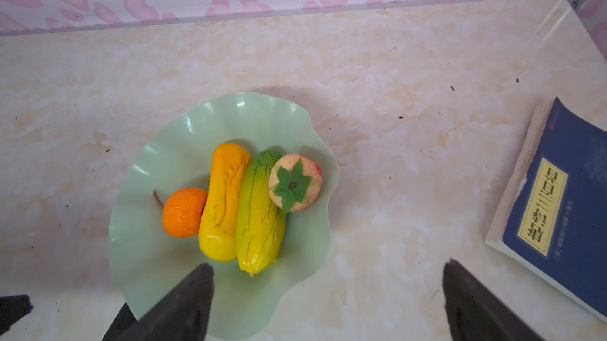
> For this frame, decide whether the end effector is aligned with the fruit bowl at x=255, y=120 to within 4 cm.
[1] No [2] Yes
1
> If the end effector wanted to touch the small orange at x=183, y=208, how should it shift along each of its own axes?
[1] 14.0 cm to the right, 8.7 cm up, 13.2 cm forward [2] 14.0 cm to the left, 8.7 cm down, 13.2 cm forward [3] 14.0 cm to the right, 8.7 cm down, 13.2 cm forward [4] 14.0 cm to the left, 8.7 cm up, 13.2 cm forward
2
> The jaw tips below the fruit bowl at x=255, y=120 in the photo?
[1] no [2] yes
2
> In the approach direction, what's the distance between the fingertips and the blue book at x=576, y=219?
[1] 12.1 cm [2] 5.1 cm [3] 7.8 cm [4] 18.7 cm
1
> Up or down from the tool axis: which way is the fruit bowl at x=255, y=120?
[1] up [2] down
2
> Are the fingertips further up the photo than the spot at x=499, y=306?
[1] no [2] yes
2
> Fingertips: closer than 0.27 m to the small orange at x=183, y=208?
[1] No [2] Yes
2
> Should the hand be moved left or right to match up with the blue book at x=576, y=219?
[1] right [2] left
1
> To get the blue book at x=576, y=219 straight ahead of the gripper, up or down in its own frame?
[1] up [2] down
2
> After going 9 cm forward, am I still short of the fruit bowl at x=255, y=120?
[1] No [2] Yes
2
